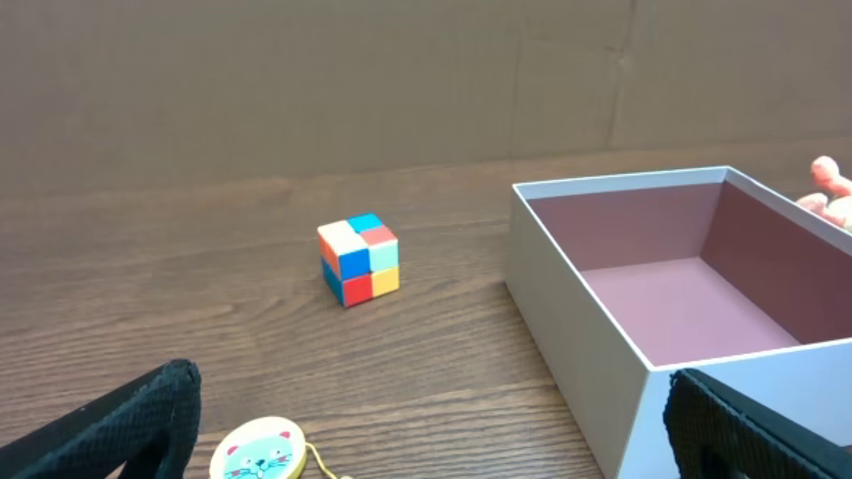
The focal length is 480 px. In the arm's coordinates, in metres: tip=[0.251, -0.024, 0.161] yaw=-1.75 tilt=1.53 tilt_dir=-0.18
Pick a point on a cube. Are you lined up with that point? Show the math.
Cube: at (357, 240)
Where the gripper would land if lowered straight down: below the image
Error right in the image ~ -0.059 m
Error up in the image ~ 0.248 m
Image right, in the arm's axes = (cos(yaw), sin(yaw)) = (cos(-1.75), sin(-1.75)) = (-0.178, -0.984)
Image up, in the arm's axes = (-sin(yaw), cos(yaw)) = (0.984, -0.178)
Move = error right * image right + error up * image up = -0.059 * (-0.178, -0.984) + 0.248 * (0.984, -0.178) = (0.255, 0.014) m
Goal = tip + move = (0.251, -0.024) + (0.255, 0.014) = (0.506, -0.010) m
Length of the move = sqrt(0.255**2 + 0.014**2) = 0.255 m
Lined up (within 0.02 m)? 0.255 >= 0.02, so no
